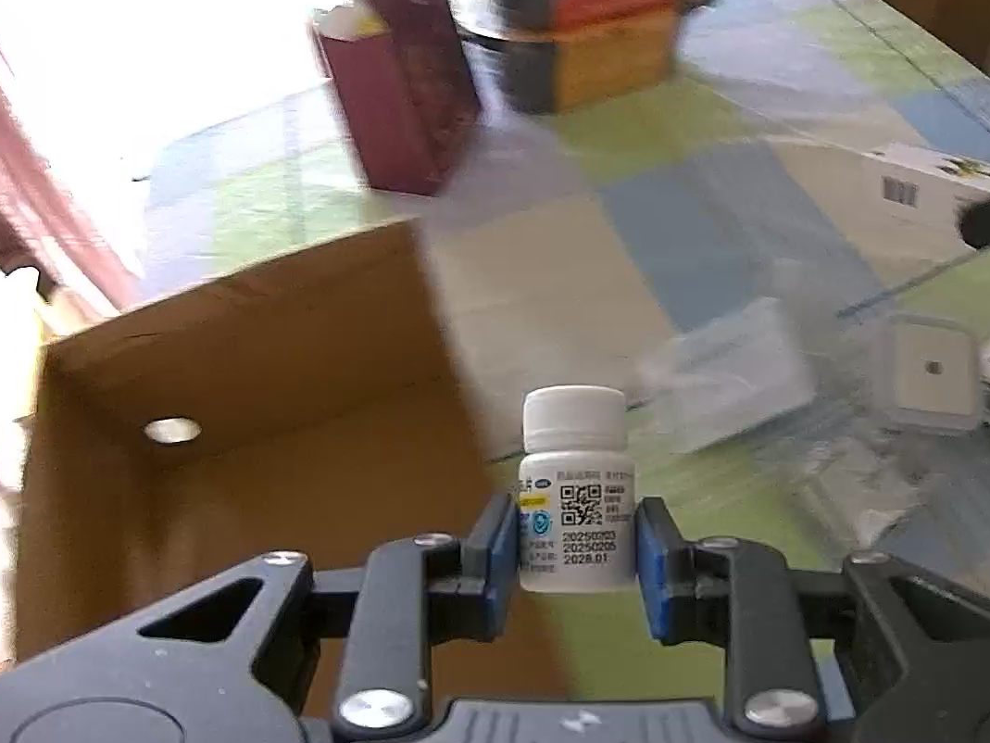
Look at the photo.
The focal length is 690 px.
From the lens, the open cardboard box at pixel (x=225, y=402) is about 34 cm away.
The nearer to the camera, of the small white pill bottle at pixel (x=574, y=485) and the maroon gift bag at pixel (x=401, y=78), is the small white pill bottle.
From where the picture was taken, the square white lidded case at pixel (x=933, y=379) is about 33 cm away.
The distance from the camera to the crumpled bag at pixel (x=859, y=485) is 34 cm.
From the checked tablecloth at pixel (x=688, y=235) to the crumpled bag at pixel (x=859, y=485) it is 21 cm.
